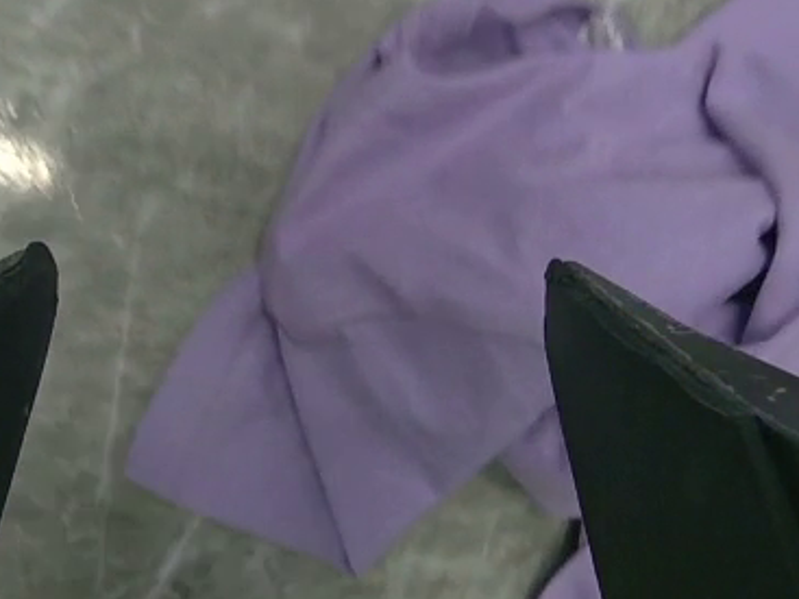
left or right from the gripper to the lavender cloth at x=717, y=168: Right.
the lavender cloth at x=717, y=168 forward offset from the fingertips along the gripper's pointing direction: 134 mm.
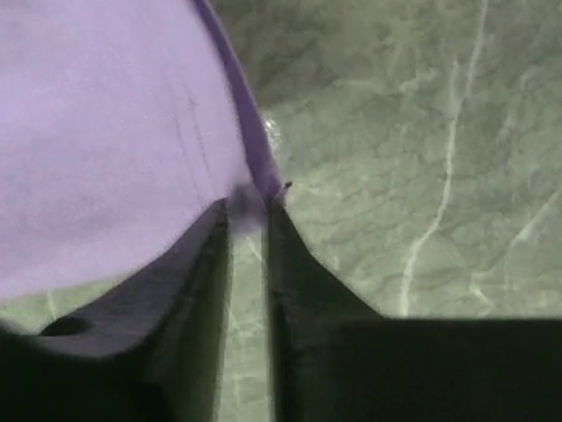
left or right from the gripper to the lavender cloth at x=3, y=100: Left.
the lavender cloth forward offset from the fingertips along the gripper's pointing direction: 59 mm.
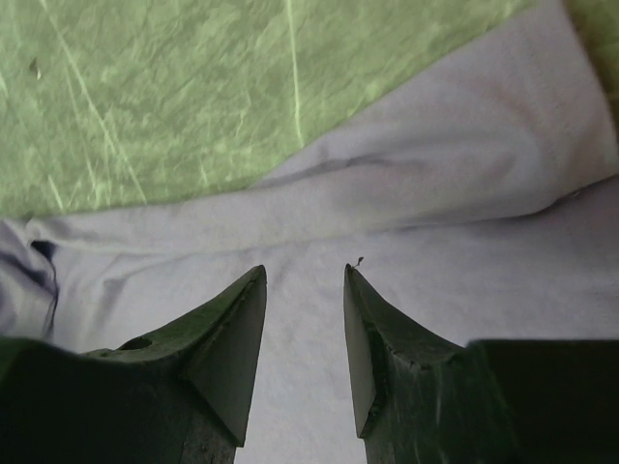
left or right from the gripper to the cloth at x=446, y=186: Right.
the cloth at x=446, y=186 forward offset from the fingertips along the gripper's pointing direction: 42 mm.
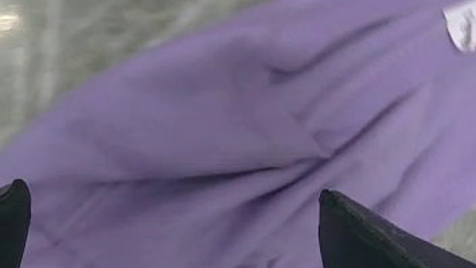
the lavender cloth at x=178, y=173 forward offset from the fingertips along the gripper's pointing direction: 55 mm.
